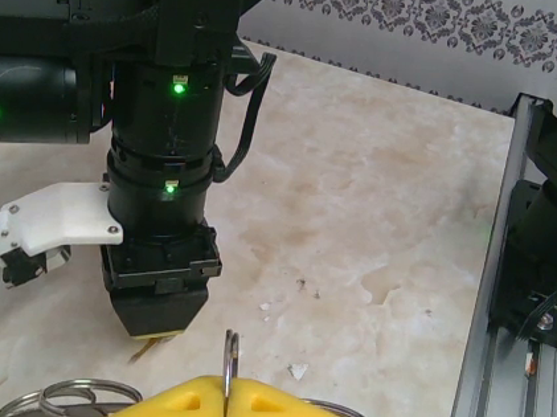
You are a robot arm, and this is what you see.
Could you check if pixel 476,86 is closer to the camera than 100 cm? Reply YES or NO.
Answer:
YES
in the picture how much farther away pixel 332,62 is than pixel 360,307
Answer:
38.9 cm
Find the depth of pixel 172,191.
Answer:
26.7 cm
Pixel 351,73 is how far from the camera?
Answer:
70.7 cm
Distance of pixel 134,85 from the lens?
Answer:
23.1 cm
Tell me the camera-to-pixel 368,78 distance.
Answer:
70.2 cm
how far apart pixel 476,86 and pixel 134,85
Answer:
61.2 cm
